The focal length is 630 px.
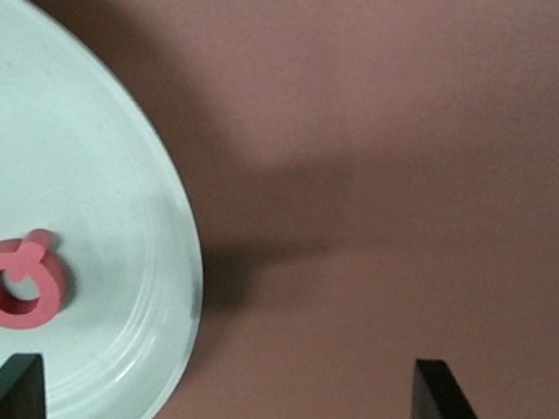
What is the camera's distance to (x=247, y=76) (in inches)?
7.44

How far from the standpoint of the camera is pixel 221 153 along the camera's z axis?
20.2 cm

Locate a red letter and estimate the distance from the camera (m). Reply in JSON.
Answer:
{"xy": [18, 286], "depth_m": 0.219}

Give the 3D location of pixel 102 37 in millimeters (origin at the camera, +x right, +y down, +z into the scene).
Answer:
(-53, -52, 184)

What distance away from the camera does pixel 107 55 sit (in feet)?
0.611

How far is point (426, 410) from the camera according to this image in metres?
0.141

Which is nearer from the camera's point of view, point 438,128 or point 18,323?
point 438,128

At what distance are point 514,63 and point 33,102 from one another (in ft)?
0.485

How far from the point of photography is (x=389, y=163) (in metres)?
0.203

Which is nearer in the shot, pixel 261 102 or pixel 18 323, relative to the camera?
pixel 261 102

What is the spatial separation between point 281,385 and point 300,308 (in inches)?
1.49

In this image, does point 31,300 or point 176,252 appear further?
point 31,300

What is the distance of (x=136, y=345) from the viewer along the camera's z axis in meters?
0.224

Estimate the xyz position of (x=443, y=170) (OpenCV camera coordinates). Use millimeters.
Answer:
(53, -13, 204)

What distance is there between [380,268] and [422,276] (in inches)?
0.60

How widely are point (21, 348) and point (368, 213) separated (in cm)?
13.7

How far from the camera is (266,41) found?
0.603ft

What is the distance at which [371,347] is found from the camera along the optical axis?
9.41 inches
